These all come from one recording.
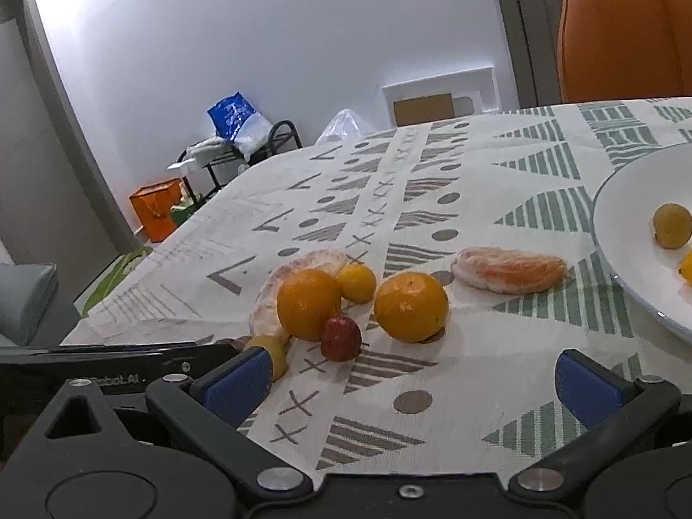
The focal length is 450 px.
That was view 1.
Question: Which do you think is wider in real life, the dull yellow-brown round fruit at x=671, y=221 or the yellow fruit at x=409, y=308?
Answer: the yellow fruit

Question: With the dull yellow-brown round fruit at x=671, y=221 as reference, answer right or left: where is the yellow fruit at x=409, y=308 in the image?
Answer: left

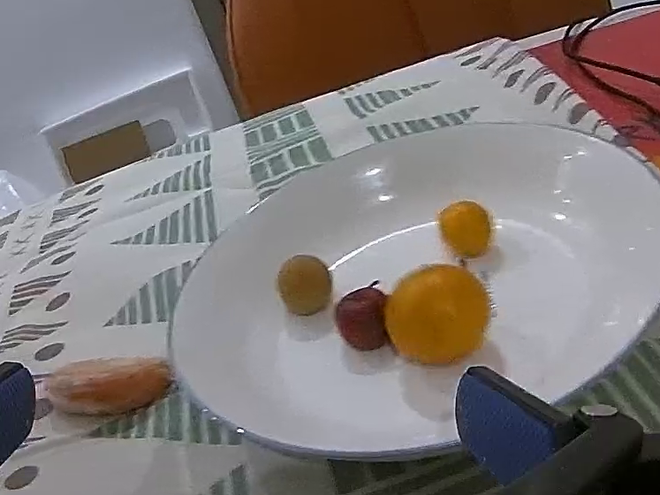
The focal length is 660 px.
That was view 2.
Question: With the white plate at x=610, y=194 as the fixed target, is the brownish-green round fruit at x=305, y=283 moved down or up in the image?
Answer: up

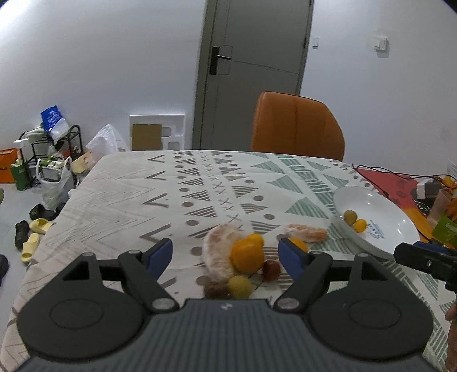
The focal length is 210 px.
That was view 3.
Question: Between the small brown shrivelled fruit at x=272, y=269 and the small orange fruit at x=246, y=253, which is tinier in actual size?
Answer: the small brown shrivelled fruit

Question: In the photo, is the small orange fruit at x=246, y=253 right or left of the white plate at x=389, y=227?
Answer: left

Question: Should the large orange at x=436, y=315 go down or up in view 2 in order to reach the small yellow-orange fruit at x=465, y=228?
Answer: up

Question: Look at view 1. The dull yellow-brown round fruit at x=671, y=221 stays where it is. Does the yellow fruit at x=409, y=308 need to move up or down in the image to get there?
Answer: up

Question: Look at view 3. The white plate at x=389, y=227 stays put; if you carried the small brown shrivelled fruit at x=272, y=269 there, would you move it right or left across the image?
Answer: right

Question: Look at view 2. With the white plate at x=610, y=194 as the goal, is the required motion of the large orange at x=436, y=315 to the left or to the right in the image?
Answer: right

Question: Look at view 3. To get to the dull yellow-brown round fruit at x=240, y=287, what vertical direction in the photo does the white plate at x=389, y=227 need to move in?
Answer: down

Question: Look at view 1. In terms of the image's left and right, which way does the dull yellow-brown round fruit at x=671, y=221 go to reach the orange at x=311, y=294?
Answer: left

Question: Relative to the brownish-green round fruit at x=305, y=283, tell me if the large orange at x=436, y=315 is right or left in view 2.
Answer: right

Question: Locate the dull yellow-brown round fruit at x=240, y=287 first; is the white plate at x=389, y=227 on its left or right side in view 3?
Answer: right

